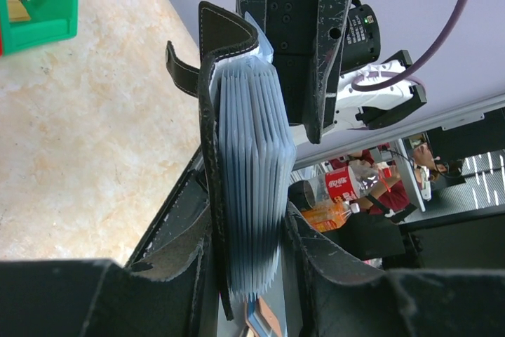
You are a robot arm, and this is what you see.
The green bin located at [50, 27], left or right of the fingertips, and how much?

Looks like 26.7 cm to the left.

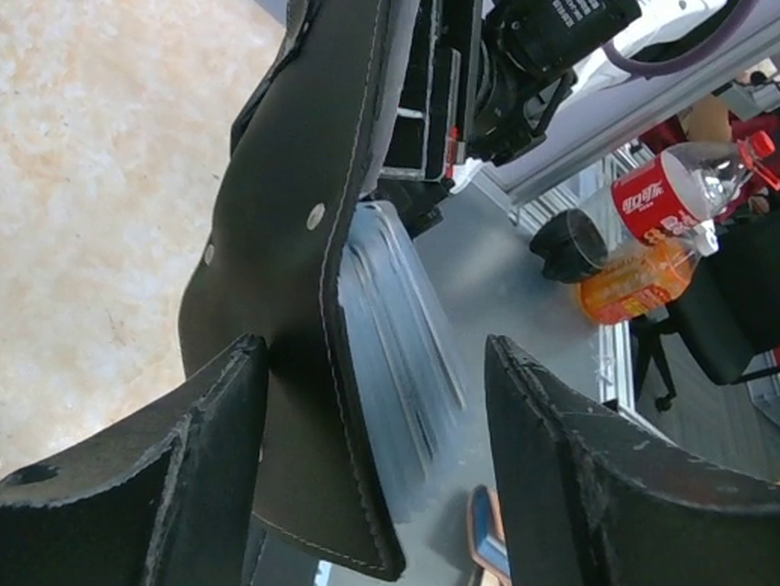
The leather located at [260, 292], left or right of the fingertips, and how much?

Looks like 2.8 cm to the left.

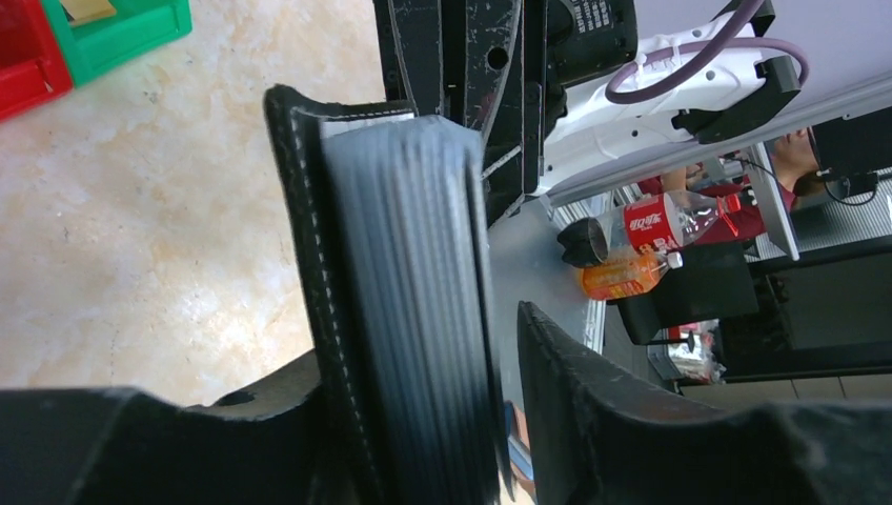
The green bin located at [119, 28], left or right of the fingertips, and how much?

Looks like 25.2 cm to the left.

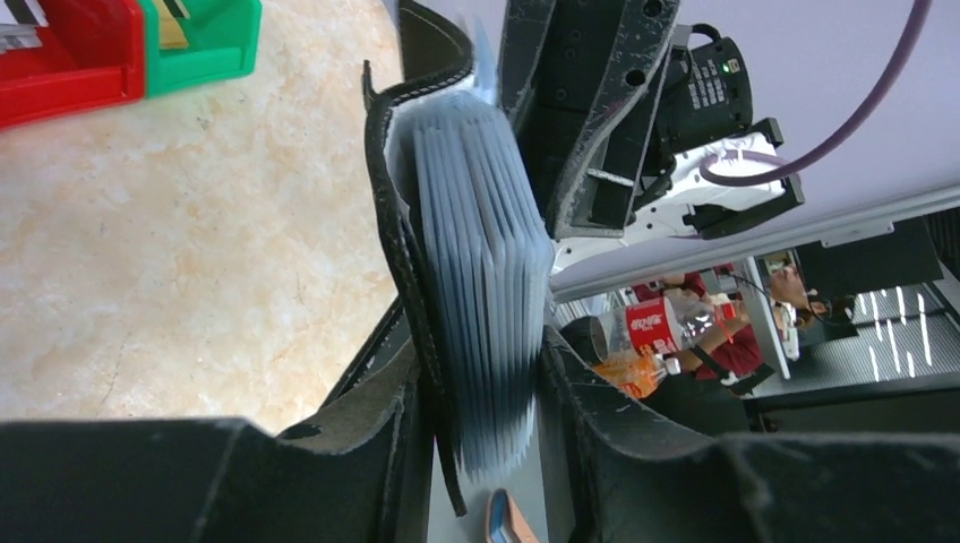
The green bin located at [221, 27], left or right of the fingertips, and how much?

Looks like 24.1 cm to the left.

